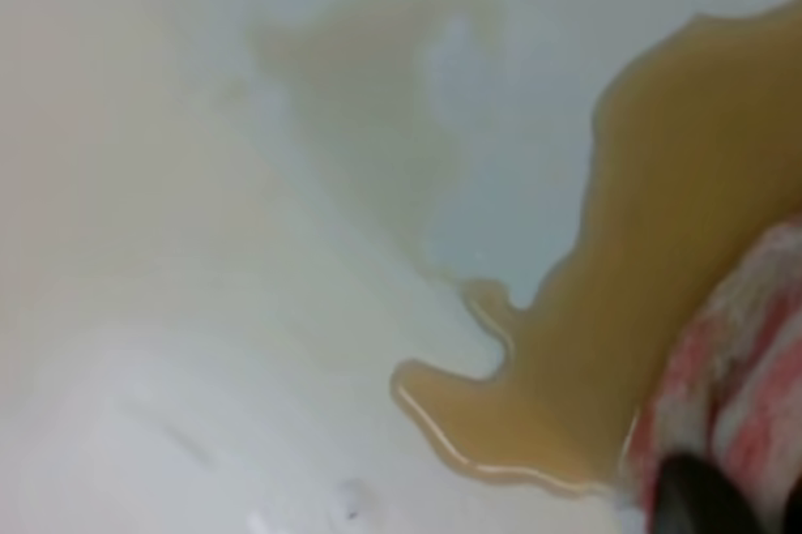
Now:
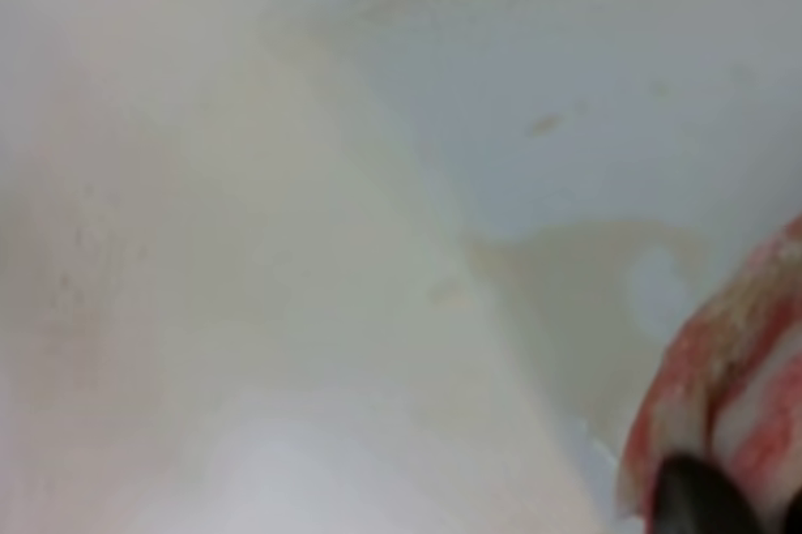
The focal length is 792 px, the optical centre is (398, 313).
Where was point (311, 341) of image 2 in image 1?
[92, 165]
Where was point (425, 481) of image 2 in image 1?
[227, 319]
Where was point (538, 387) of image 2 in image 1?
[349, 197]
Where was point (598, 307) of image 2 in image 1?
[414, 96]
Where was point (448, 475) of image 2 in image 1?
[253, 310]
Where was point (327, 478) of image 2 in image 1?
[118, 326]
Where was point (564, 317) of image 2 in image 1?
[377, 112]
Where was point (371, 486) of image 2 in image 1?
[168, 331]
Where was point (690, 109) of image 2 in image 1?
out of view
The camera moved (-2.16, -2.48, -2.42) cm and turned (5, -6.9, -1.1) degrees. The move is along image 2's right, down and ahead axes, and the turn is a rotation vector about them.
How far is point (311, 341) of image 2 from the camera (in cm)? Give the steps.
Match in image 1: (92, 165)
Lens distortion: small
With the camera's turn undone = (92, 165) rotated by (-5, 6.9, 1.1) degrees = (202, 235)
Disparity in x = 202 - 311 = -109 px
Pixels from centre = 202 - 398 = -196 px
Depth = (focal length * move right - pixels from centre * move ahead) / disparity = (792 * (-2.16) - (-196) * (-2.42)) / (-109) = (-1710.72 - 474.32) / (-109) = -2185.04 / (-109) = 20.0 cm
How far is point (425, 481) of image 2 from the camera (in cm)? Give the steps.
Match in image 1: (227, 319)
Lens distortion: small
With the camera's turn undone = (227, 319) rotated by (-5, 6.9, 1.1) degrees = (324, 385)
Disparity in x = 324 - 425 = -101 px
Pixels from centre = 324 - 398 = -74 px
Depth = (focal length * move right - pixels from centre * move ahead) / disparity = (792 * (-2.16) - (-74) * (-2.42)) / (-101) = (-1710.72 - 179.08) / (-101) = -1889.8 / (-101) = 18.7 cm
